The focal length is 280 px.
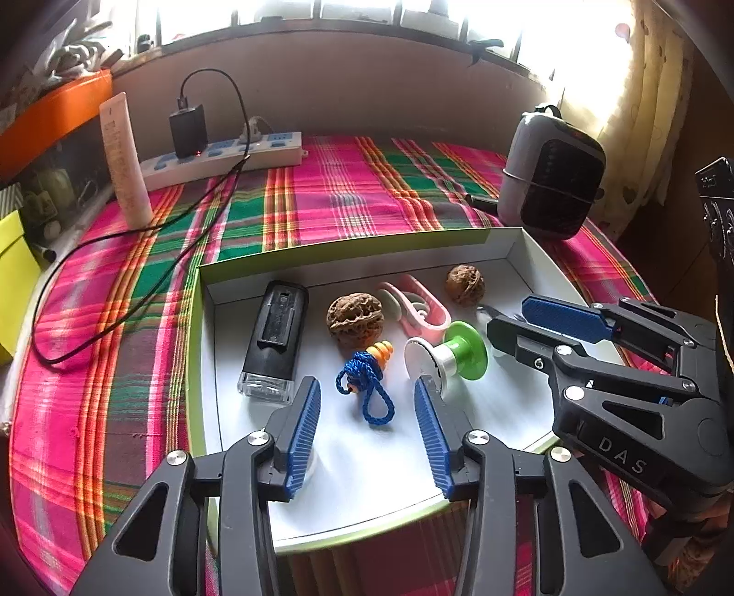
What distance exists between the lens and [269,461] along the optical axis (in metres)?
0.07

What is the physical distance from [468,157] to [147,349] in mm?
501

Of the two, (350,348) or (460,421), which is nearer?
(460,421)

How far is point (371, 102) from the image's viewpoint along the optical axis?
0.40m

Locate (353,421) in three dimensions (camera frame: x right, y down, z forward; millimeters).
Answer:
(-7, 54, 131)

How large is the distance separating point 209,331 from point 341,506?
0.12 metres

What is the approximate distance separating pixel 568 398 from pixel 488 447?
0.03 m

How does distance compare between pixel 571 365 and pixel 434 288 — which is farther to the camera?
pixel 434 288

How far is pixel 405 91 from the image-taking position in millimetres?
393

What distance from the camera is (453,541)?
0.10 metres

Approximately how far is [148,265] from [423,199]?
0.891 ft

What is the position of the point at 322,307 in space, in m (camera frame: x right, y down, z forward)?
(-0.027, -0.002, 0.172)

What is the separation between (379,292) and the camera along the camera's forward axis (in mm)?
168

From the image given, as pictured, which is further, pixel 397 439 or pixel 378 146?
pixel 378 146

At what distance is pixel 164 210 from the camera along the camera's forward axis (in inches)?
9.31

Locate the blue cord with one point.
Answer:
(365, 385)

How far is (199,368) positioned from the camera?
0.379ft

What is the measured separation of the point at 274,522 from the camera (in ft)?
0.31
